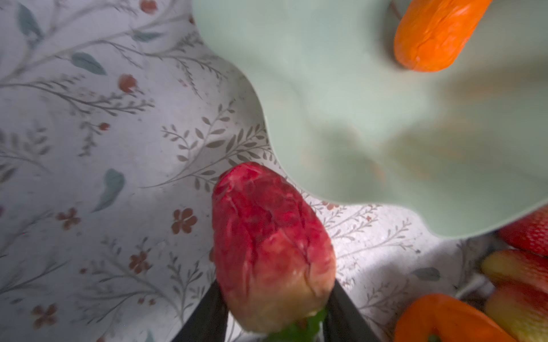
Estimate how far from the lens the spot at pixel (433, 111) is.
0.148 m
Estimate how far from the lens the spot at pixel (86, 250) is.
0.120 m
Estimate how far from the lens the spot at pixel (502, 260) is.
0.140 m
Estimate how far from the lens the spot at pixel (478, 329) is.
0.103 m
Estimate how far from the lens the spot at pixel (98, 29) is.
0.127 m
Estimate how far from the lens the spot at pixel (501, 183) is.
0.099 m
